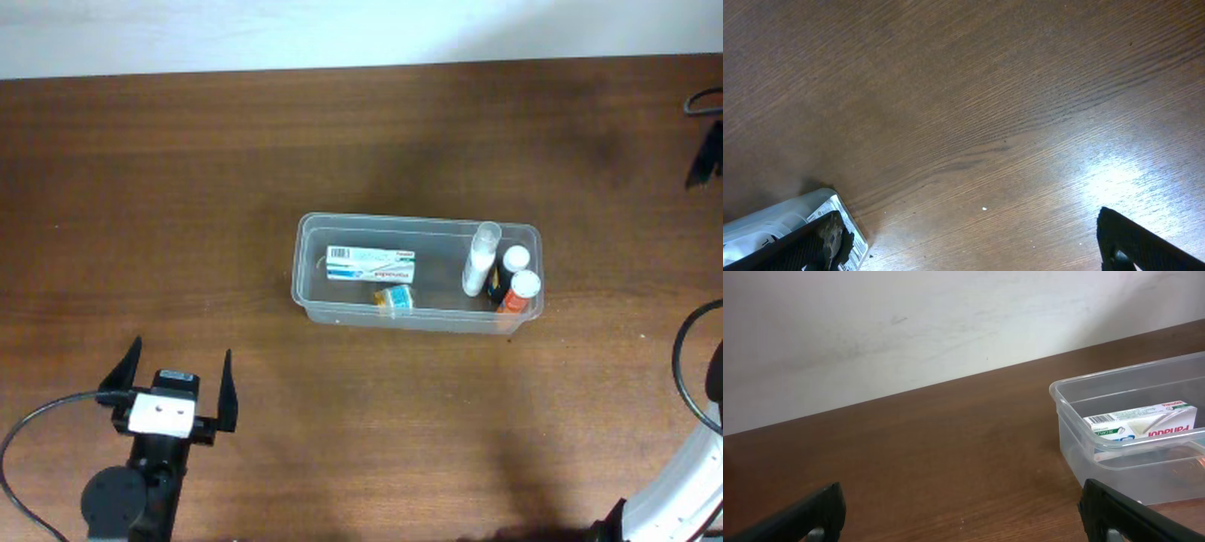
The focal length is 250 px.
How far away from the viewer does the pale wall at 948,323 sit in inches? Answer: 22.1
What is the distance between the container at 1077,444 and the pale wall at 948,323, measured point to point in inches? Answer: 16.2
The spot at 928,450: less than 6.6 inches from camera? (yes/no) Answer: no
